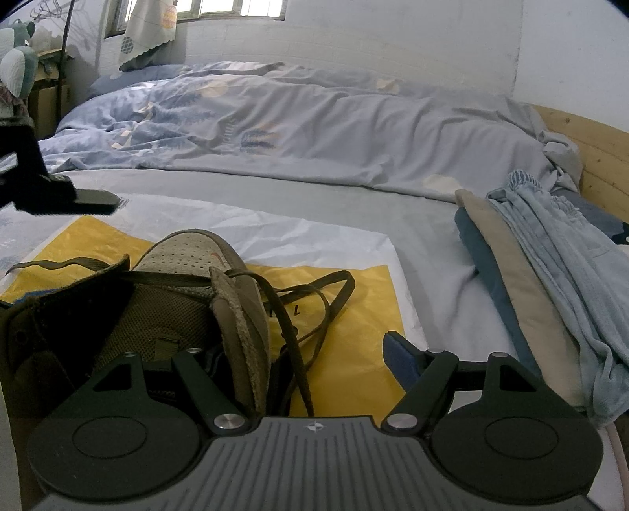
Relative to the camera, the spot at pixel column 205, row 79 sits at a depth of 74.3 centimetres.
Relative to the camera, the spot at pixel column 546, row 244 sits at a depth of 25.8 centimetres.
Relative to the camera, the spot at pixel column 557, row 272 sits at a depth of 23.2 centimetres.
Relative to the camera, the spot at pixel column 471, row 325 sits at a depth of 25.4 centimetres.
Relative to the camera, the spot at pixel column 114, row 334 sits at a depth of 12.7 centimetres.
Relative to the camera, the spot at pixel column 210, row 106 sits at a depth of 69.0 centimetres.
